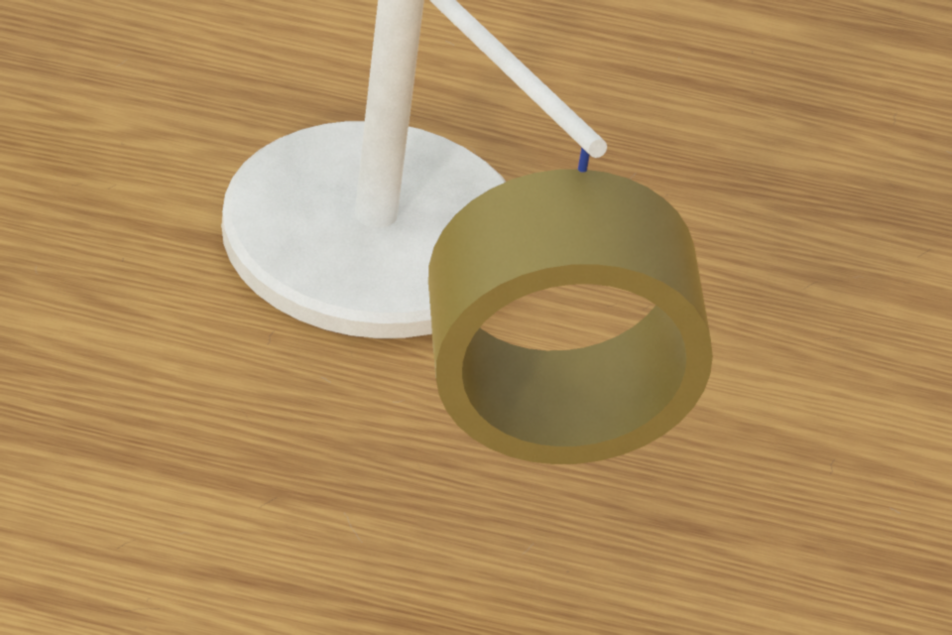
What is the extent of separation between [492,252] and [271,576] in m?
0.176

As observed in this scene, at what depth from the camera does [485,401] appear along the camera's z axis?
1061mm

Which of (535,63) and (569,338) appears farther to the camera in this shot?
(535,63)

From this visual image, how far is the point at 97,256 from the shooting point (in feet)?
4.086

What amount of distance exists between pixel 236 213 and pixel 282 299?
0.160 feet

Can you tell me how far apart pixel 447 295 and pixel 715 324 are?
248 mm

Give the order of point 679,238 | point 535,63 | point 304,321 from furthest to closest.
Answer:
point 535,63, point 304,321, point 679,238

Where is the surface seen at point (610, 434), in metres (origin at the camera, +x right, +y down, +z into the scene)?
(0.046, 0.040, 1.065)

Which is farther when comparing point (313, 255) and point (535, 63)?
point (535, 63)

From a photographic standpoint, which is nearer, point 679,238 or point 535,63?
point 679,238

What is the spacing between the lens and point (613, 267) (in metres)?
1.008

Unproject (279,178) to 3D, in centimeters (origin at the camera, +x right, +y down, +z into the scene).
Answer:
(-8.1, -5.7, 127.2)

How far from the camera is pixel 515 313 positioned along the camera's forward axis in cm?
124.8

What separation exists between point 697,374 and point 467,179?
0.867ft

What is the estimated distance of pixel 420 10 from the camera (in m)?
1.187

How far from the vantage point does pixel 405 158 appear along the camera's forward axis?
1290 mm

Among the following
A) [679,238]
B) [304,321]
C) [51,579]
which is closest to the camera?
[679,238]

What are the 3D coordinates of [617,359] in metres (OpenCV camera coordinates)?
(0.050, 0.015, 1.088)

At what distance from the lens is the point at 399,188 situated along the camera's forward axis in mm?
1248

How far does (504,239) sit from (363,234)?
0.234 m

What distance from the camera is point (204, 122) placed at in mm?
1315

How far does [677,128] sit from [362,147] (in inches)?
6.87

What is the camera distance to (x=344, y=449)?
1181 millimetres
